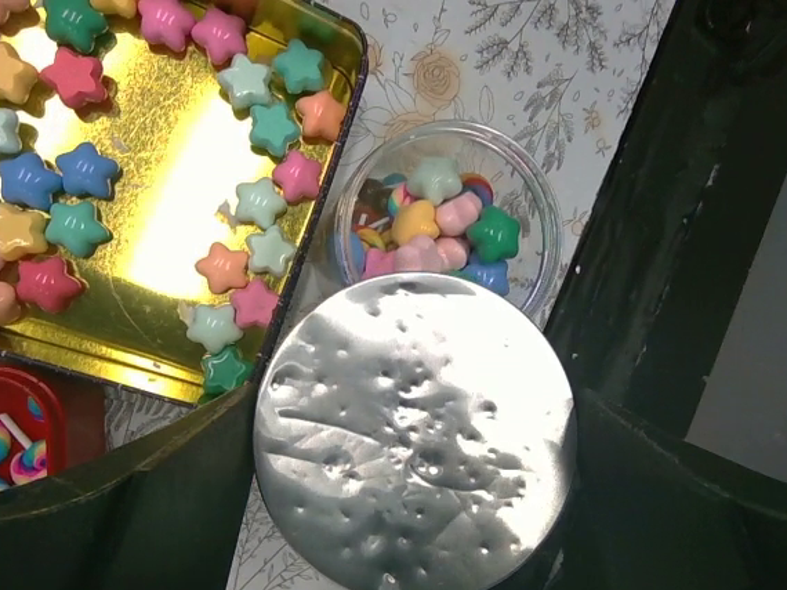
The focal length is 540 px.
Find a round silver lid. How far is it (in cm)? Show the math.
Position in the image: (412, 442)
Endpoints: (253, 439), (575, 439)
Span in pixels = 575 - 253 = 322 px
Actual span ≈ 7.9 cm
Distance from the camera = focal length * actual span / span in pixels = 540 * 7.9 / 322 = 13.2 cm
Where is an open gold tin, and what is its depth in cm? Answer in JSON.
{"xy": [336, 57], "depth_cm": 24.7}
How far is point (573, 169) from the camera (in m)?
0.31
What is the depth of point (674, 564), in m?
0.09
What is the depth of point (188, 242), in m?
0.25
